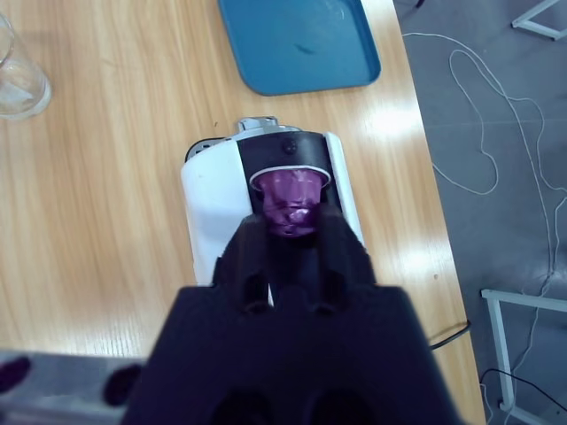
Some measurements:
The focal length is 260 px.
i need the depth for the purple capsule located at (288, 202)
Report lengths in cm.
About 10.8 centimetres.
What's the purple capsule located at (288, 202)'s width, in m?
Roughly 0.025 metres.
